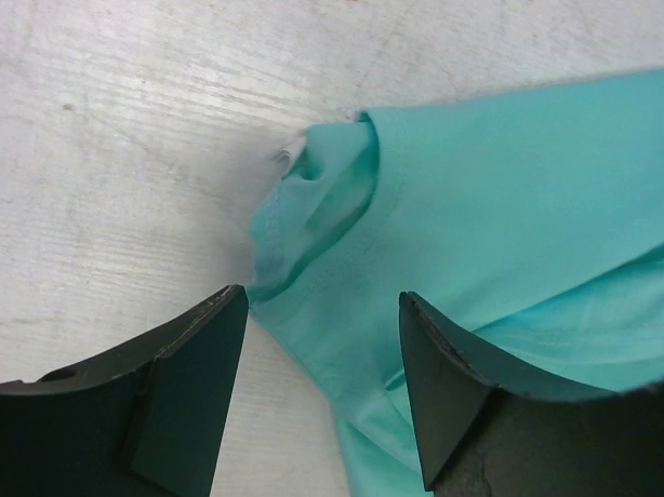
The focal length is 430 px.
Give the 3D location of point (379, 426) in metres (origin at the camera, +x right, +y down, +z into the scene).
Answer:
(0.024, 0.090, 0.214)

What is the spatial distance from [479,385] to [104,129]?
0.578 ft

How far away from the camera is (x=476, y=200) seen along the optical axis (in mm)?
196

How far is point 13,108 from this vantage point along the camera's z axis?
0.17 m

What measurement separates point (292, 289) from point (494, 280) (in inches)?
3.88

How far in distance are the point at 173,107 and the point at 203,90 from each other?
0.048ft

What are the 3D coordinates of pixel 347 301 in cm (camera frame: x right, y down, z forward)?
(0.7, 2.5, 19.7)

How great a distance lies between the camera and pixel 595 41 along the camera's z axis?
0.685ft

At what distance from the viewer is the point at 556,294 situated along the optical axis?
21.4 centimetres

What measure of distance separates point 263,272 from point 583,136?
0.546ft

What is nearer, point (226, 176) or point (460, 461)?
point (460, 461)

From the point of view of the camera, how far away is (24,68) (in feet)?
0.55

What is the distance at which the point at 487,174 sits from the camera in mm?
194

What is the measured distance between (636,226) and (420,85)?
0.443ft

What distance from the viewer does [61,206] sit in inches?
7.11

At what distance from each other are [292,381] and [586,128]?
19.4 cm

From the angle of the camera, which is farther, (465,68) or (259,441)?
(259,441)

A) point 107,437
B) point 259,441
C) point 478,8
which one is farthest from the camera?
point 259,441

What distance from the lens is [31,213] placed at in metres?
0.18

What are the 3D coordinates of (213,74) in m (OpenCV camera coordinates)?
(-0.050, -0.074, 0.180)

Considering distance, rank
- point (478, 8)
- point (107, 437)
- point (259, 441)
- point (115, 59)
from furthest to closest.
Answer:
1. point (259, 441)
2. point (478, 8)
3. point (115, 59)
4. point (107, 437)

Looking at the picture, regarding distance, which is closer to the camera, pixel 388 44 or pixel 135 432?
pixel 135 432

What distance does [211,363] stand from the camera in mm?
112
